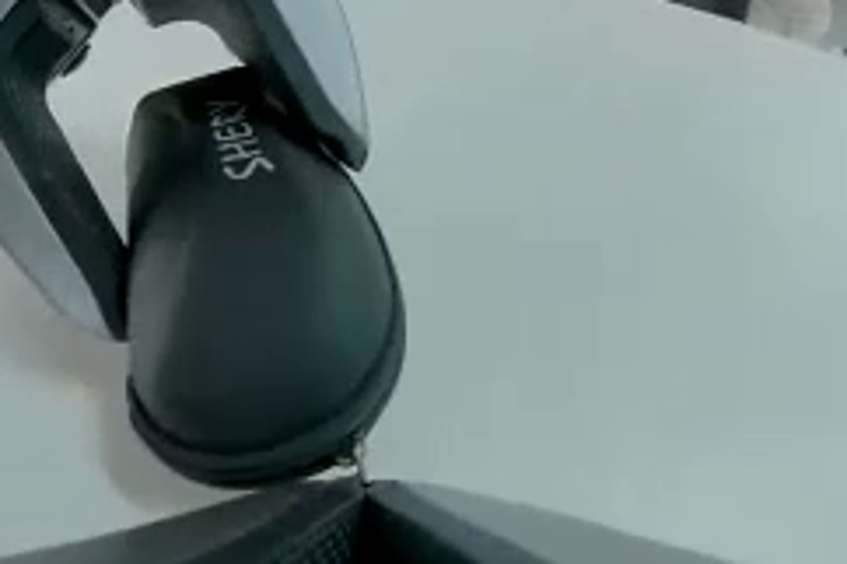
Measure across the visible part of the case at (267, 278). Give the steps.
Actual span ≈ 6.5 cm
Opposite edges: (127, 278), (397, 278)
Span in the image = 397 − 127 = 270 px
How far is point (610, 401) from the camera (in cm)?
14.5
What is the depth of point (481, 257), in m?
0.194
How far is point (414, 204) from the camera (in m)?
0.219
